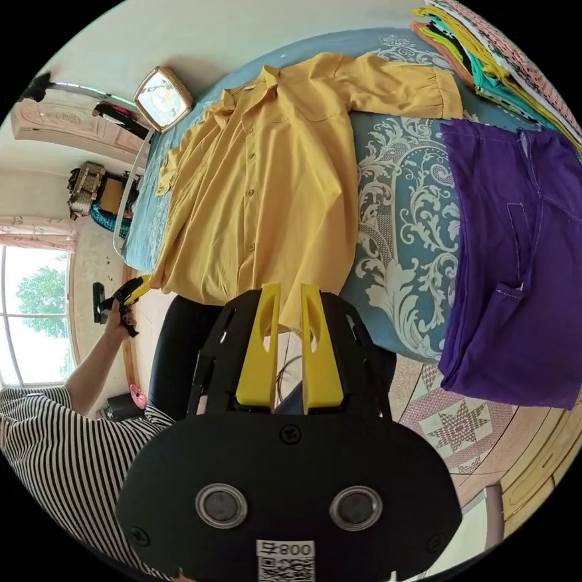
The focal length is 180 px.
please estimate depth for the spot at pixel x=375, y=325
about 24.7 cm

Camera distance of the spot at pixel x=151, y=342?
about 207.1 cm

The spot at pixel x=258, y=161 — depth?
about 36.5 cm

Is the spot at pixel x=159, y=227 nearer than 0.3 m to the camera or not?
no

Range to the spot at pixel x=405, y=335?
about 22.7 cm

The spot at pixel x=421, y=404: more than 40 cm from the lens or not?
yes

